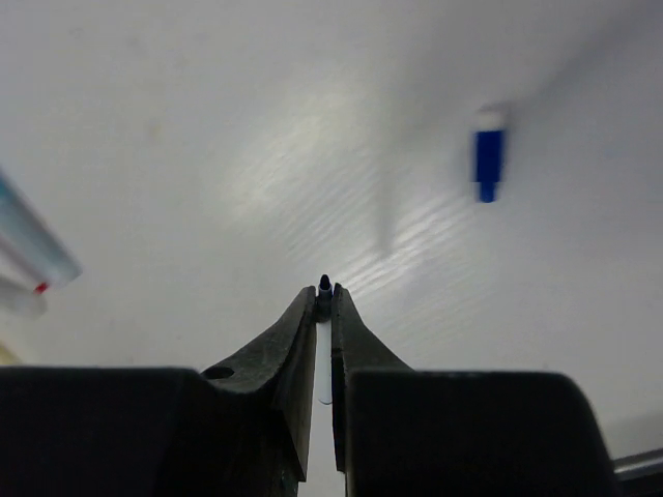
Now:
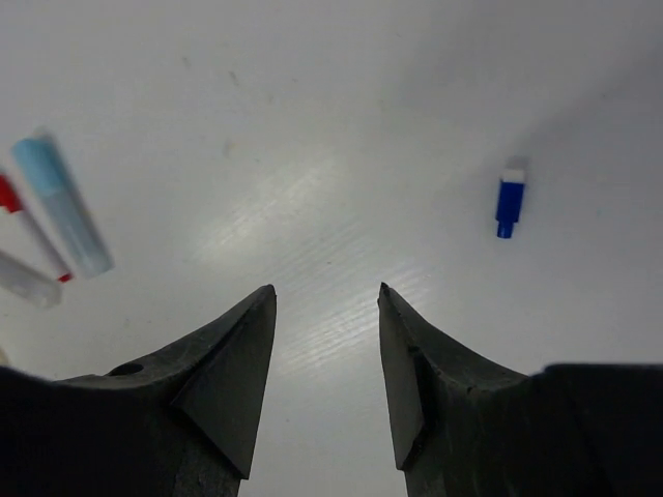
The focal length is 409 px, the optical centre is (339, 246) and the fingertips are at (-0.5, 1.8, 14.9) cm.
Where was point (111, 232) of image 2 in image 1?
[67, 239]
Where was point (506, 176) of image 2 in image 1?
[482, 124]
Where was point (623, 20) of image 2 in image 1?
out of view
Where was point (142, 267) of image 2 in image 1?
[108, 270]
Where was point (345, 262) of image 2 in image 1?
[308, 246]
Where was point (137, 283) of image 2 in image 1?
[108, 286]
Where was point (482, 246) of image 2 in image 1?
[464, 213]
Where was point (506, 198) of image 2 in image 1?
[485, 153]
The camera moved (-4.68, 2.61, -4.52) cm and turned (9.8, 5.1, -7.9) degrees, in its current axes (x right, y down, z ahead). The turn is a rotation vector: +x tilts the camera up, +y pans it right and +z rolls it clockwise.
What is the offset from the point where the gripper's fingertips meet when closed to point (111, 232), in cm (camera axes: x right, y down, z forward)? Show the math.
Same point in image 1: (67, 239)
Lens distortion: small
With the camera's turn undone = (67, 239) rotated by (-9.8, -5.1, 7.9) degrees = (9, 268)
Shift in x = 9 - 111 = -102 px
Pixels from centre = 9 - 339 = -330 px
Depth = (focal length × move right - pixels from centre × move ahead) / shift = (409 × (-4.68) - (-330) × (-4.52)) / (-102) = (-1914.12 - 1491.6) / (-102) = -3405.72 / (-102) = 33.4 cm
Right of the camera ≈ -18.9 cm
Down from the camera ≈ -1.2 cm
Offset = (right, down, depth) - fingertips = (-18.9, -1.2, 33.4) - (-0.5, 1.8, 14.9) = (-18.4, -3.0, 18.5) cm
Between the fingers? no
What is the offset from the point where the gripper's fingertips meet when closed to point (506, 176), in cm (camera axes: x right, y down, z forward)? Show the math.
Same point in image 1: (482, 124)
Lens distortion: small
With the camera's turn undone = (482, 124) rotated by (-9.8, -5.1, 7.9) degrees = (448, 216)
Shift in x = 448 - 506 = -58 px
Pixels from centre = 448 - 339 = 109 px
Depth = (focal length × move right - pixels from centre × move ahead) / shift = (409 × (-4.68) - 109 × (-4.52)) / (-58) = (-1914.12 - (-492.68)) / (-58) = -1421.44 / (-58) = 24.5 cm
Right of the camera = (x - centre x) × depth / focal length = (506 - 339) × 24.5 / 409 = 10.0 cm
Down from the camera = (y - centre y) × depth / focal length = (176 - 246) × 24.5 / 409 = -4.2 cm
Offset = (right, down, depth) - fingertips = (10.0, -4.2, 24.5) - (-0.5, 1.8, 14.9) = (10.5, -6.0, 9.6) cm
Between the fingers? no
